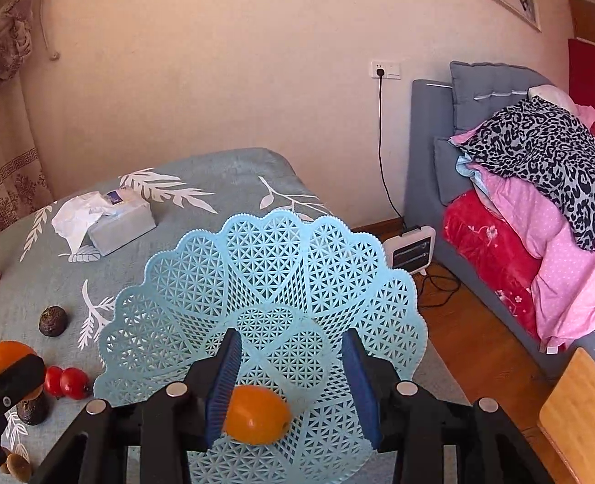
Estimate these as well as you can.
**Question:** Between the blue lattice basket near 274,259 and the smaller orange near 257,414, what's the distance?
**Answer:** 13 cm

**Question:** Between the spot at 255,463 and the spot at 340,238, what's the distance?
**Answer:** 17 cm

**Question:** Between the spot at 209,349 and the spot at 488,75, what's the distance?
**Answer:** 161 cm

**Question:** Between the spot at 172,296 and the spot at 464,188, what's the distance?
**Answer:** 133 cm

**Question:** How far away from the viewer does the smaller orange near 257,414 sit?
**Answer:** 13 cm

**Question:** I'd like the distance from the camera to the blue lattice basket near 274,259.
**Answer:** 24 cm

